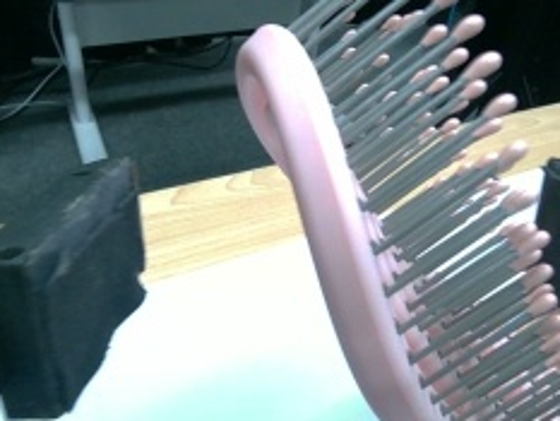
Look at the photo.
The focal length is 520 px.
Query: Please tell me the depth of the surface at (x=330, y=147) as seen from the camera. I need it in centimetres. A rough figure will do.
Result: About 6 cm.
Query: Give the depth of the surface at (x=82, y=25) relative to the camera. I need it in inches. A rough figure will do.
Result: About 58 in.
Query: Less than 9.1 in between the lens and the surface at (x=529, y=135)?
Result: No.
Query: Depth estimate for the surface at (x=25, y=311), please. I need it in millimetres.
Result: About 69 mm.
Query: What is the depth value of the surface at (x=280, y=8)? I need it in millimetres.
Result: About 1696 mm.
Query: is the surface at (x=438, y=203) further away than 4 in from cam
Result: No.
